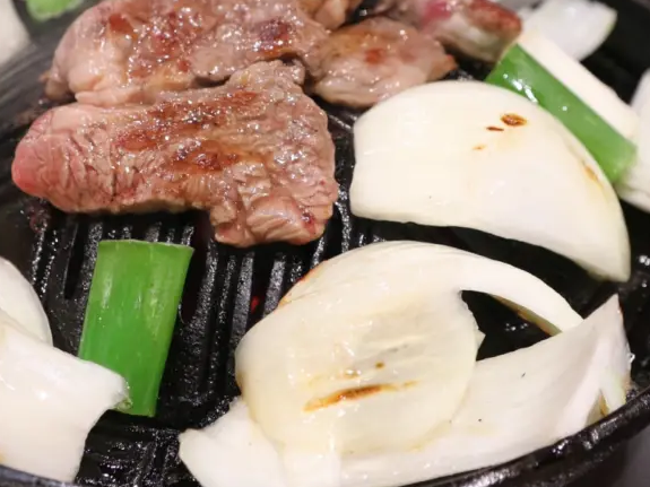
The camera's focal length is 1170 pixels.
**Need depth of the scallion piece at (133, 315) from the camera.
[a] 81 centimetres
[b] 47 centimetres
[c] 27 centimetres
[d] 141 centimetres**
c

**How far back from the lens is the seared meat piece at (193, 156)?
[a] 29 centimetres
[b] 17 centimetres**
a

**depth check: the spot at pixel (254, 122) beyond the spot at pixel (382, 436)?
[a] No
[b] Yes**
b

**In this picture, how far from the camera is the onion wedge at (461, 434)?
[a] 53 centimetres
[b] 25 centimetres**
b

**How much distance separates the camera from the spot at pixel (526, 377)?
[a] 26 centimetres
[b] 54 centimetres**
a

**Please report the distance between the lens and the spot at pixel (3, 400).
[a] 13 centimetres
[b] 6 centimetres
[c] 25 centimetres
[d] 3 centimetres**
c

**Next, the distance between the seared meat piece at (193, 156) and the scallion piece at (133, 315).
[a] 9 centimetres
[b] 4 centimetres
[c] 2 centimetres**
b

